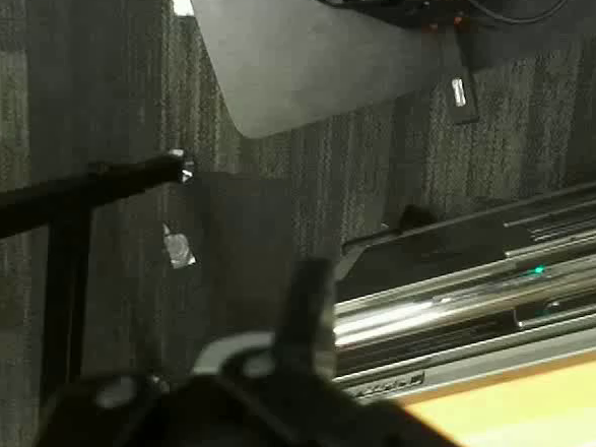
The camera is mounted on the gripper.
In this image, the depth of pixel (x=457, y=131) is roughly 4.3 feet.
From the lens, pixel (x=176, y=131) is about 4.7 feet away.
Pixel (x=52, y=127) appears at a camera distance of 4.9 feet.
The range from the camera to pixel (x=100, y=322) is 5.1 feet.
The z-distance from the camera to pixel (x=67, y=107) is 4.9 feet.
